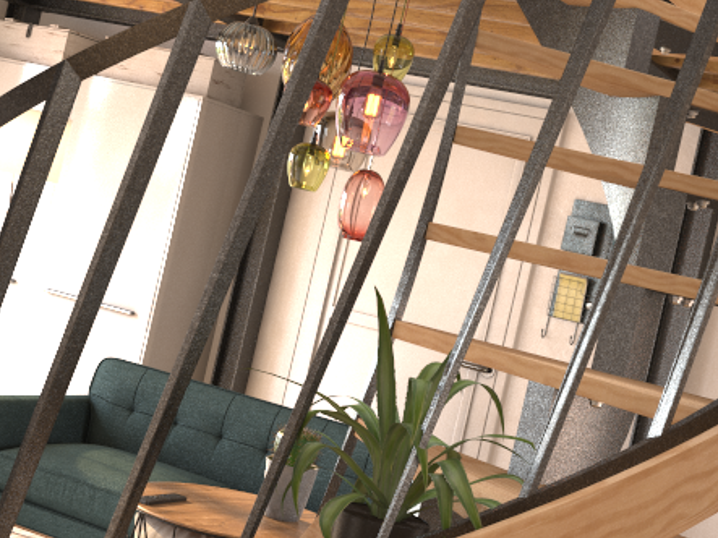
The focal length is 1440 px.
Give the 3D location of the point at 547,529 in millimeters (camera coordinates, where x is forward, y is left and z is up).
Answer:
(2193, -289, -399)

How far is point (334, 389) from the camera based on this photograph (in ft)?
23.7

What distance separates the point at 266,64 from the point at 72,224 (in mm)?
3064

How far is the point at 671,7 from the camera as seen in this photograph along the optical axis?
11.7 ft

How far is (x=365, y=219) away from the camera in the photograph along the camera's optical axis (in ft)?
15.0

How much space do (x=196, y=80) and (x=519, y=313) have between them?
1977 millimetres

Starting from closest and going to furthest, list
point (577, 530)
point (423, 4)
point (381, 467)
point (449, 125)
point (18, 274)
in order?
point (577, 530), point (381, 467), point (449, 125), point (423, 4), point (18, 274)

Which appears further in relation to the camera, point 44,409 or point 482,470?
point 482,470

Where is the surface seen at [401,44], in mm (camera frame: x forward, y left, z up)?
(4494, -133, 703)

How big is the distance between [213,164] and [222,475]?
6.65 feet

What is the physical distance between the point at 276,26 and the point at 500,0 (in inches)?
80.1

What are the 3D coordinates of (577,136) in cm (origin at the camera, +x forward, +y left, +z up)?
(676, -104, 63)

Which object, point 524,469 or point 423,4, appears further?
point 423,4

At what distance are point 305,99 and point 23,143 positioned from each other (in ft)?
13.1

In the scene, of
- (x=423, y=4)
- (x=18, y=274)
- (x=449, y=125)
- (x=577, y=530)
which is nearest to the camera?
(x=577, y=530)

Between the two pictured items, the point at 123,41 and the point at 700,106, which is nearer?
the point at 123,41

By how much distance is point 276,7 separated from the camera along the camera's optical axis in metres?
6.52

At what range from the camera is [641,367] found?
3004 mm

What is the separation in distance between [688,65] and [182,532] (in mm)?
2375

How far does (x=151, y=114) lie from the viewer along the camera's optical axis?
7.46 ft

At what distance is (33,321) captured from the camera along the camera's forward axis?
24.3 ft

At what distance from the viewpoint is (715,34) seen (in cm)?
229

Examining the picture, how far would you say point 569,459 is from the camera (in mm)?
2810
